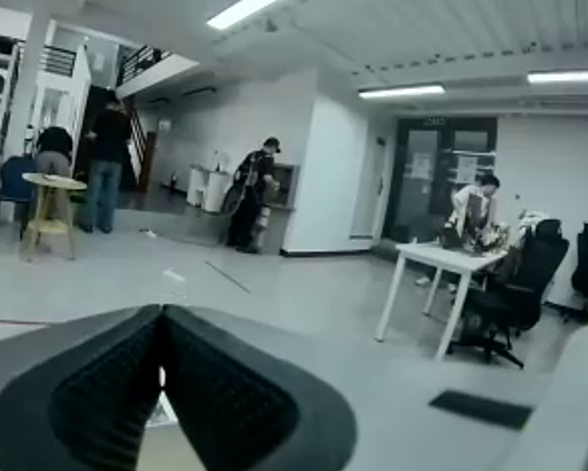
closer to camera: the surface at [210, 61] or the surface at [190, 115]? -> the surface at [210, 61]
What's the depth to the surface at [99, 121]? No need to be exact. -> 281 cm
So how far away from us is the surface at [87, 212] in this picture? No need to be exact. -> 308 cm
